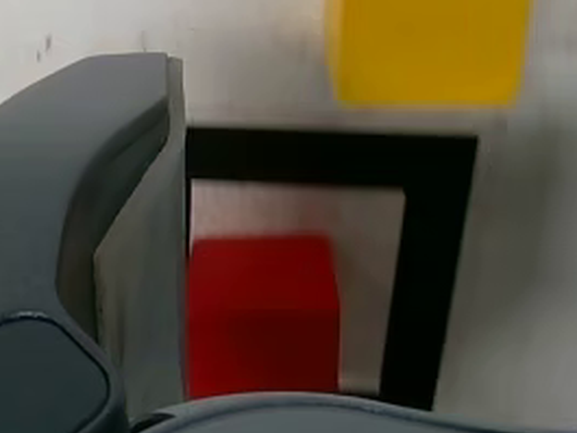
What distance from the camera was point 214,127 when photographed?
0.239 m

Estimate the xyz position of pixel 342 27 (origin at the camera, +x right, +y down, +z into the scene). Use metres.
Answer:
(0.012, -0.042, 0.193)

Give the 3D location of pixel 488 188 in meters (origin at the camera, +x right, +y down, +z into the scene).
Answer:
(0.056, -0.008, 0.252)

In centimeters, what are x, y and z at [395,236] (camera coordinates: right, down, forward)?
(3.0, 0.5, 25.7)

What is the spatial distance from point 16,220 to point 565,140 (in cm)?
19.4

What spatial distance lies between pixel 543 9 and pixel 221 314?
11.5cm

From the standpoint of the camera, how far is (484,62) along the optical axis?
0.649 feet

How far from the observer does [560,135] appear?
24.6cm

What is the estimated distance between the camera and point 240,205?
250mm

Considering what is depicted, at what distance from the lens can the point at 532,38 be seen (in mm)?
233

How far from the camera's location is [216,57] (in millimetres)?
230

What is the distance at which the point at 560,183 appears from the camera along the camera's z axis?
25.3cm

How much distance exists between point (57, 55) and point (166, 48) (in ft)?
0.100

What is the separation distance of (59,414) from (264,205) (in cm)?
18.5

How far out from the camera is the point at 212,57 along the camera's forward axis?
0.230m

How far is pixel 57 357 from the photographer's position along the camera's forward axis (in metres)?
0.071

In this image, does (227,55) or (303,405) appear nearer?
(303,405)

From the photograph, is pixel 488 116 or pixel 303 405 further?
pixel 488 116

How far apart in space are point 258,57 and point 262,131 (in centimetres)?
2.2
